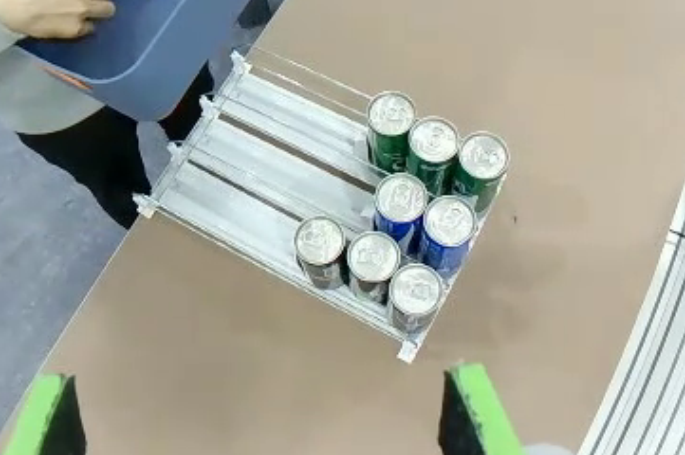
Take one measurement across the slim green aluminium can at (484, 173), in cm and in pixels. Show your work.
Real size ≈ 4.9 cm
Endpoints: (457, 168), (504, 178)
Size in the image = √((504 - 457)² + (178 - 168)²) = 48 px
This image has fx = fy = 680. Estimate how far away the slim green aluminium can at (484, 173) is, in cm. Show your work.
Distance = focal length × real size / size in the image = 680 × 4.9 / 48 = 69.4 cm
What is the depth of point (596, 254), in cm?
73.8
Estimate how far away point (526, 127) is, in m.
0.812
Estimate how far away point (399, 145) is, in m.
0.707
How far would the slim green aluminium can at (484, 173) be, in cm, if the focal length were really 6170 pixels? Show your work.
Distance = focal length × real size / size in the image = 6170 × 4.9 / 48 = 629.9 cm
